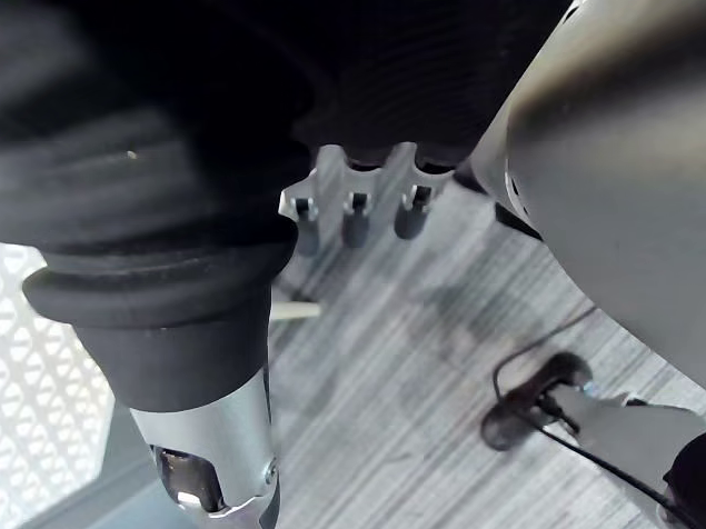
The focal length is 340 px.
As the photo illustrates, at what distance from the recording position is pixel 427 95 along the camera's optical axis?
0.07 meters

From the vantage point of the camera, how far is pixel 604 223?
0.403 ft

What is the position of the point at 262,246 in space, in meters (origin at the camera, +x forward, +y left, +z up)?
(0.060, 0.016, 0.003)

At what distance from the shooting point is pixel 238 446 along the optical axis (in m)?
0.07

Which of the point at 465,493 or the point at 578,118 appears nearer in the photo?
the point at 578,118

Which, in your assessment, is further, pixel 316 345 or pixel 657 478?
pixel 316 345

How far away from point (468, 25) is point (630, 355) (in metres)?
0.66

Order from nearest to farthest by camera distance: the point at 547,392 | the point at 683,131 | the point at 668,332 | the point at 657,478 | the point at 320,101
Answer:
the point at 320,101
the point at 683,131
the point at 668,332
the point at 657,478
the point at 547,392

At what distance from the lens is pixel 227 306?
0.06 metres

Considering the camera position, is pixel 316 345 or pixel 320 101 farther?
pixel 316 345

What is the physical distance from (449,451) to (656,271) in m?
0.60

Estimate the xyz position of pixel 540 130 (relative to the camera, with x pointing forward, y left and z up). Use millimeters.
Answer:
(144, -77, 55)

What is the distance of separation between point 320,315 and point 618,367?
500 millimetres

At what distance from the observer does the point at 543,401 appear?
0.54 metres

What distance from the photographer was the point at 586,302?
0.55 m

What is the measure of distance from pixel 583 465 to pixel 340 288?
1.655 ft

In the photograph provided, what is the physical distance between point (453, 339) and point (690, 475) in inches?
13.77

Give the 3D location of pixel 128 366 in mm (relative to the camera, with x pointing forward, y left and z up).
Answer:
(60, 42, -19)

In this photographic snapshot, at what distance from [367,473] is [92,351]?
2.280 ft

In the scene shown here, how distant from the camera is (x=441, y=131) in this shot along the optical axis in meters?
0.08

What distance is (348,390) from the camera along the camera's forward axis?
2.095ft

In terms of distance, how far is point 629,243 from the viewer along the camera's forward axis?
116mm

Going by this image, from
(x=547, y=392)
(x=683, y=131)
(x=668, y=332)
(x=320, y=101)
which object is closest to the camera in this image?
(x=320, y=101)
